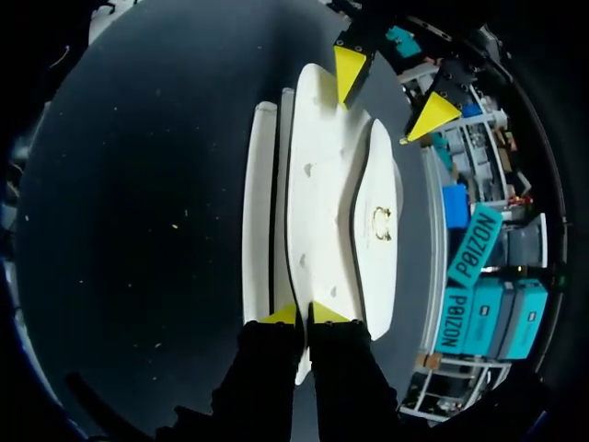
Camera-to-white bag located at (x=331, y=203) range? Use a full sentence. From where the picture was taken, the white bag located at (x=331, y=203) is about 119 millimetres away.
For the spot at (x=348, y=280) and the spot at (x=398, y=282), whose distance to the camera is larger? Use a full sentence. Of the spot at (x=348, y=280) and the spot at (x=398, y=282), the more remote from the camera is the spot at (x=398, y=282).
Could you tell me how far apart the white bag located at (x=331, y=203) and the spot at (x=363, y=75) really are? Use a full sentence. Measured point to point, the white bag located at (x=331, y=203) and the spot at (x=363, y=75) are 85 millimetres apart.
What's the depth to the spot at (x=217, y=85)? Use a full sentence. The spot at (x=217, y=85) is at a depth of 110 millimetres.
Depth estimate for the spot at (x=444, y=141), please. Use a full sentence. The spot at (x=444, y=141) sits 1707 millimetres from the camera.
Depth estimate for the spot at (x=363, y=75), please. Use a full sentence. From the viewpoint of this photo, the spot at (x=363, y=75) is 87 millimetres away.
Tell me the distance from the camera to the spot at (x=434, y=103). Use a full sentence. The range from the camera to the spot at (x=434, y=103) is 77 millimetres.
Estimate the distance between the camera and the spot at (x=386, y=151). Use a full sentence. The spot at (x=386, y=151) appears at a camera distance of 171 millimetres.
